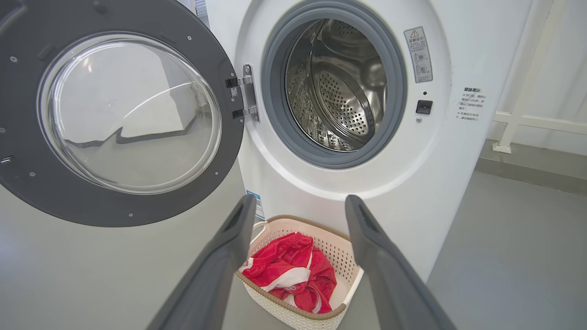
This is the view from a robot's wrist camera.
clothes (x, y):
x=289, y=271
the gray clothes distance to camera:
Not in frame.
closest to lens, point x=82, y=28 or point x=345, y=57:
Point x=82, y=28.
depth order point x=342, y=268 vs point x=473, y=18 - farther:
Point x=342, y=268.
